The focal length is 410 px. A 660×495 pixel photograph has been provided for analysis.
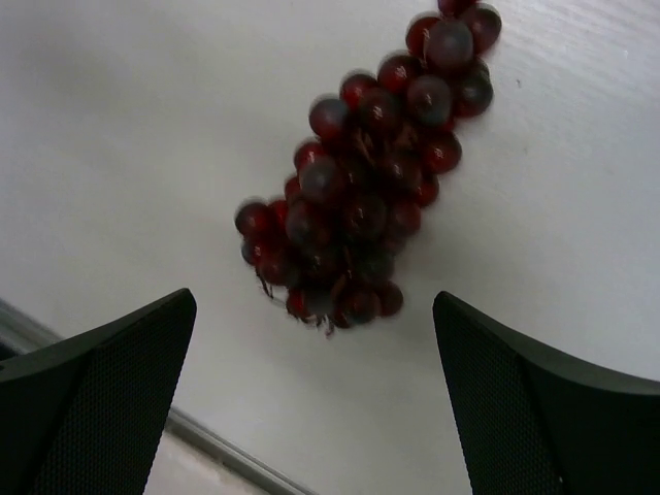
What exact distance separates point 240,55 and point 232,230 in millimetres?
102

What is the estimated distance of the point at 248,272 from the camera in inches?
10.39

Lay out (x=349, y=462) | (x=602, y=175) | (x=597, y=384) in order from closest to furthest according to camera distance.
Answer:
(x=597, y=384) → (x=602, y=175) → (x=349, y=462)

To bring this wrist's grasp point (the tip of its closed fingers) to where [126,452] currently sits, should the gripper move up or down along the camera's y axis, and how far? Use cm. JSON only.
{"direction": "down", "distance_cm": 3.4}

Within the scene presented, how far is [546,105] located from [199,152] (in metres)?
0.191

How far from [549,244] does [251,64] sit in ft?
0.606

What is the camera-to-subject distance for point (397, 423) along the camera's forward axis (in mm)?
269

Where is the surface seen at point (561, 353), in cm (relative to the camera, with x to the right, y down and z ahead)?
(5.2, 2.2, 9.0)

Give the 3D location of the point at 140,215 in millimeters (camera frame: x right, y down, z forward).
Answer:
(-130, -27, 276)

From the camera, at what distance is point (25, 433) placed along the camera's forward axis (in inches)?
2.67

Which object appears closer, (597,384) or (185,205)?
(597,384)

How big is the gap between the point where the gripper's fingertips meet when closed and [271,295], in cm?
11.6

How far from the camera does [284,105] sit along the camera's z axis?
222 millimetres

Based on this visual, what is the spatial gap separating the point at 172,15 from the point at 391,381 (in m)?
0.253

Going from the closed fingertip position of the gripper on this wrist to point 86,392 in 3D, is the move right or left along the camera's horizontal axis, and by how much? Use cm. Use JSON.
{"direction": "left", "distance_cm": 4.5}

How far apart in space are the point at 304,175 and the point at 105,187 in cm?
18.5

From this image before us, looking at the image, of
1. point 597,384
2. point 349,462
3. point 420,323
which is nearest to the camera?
point 597,384

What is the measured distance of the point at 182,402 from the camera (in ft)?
1.063

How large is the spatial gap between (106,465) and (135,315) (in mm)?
39

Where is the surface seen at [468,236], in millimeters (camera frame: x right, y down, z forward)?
(74, -9, 215)

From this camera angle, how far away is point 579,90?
0.591ft

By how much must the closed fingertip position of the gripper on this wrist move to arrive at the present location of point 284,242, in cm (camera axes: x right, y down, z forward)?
(-1.4, -2.1, 3.0)

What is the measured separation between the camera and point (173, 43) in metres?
0.230

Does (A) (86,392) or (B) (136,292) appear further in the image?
(B) (136,292)

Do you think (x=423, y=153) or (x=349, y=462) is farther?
(x=349, y=462)

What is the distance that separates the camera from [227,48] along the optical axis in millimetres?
221

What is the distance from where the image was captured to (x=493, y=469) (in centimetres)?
9.6
